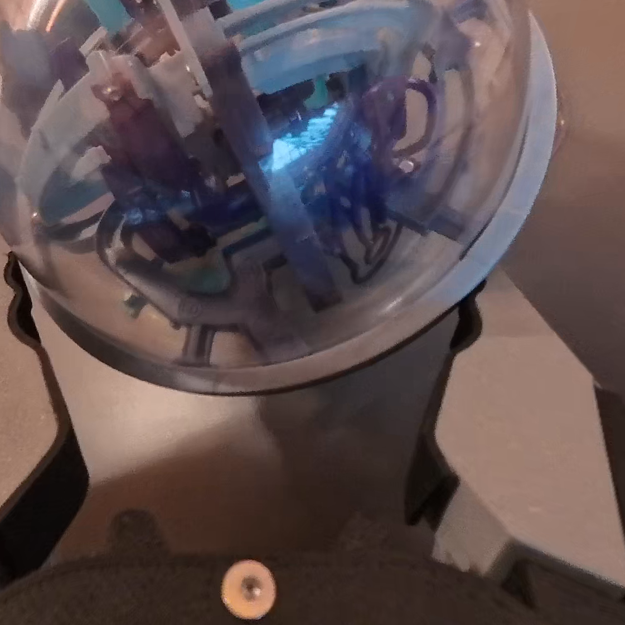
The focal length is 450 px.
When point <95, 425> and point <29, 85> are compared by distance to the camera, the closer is point <29, 85>.
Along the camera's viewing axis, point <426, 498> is 8cm out.
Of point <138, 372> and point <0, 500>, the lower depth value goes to point <0, 500>.
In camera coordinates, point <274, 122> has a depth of 8cm.
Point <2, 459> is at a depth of 6cm.
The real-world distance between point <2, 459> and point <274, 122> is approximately 7cm.
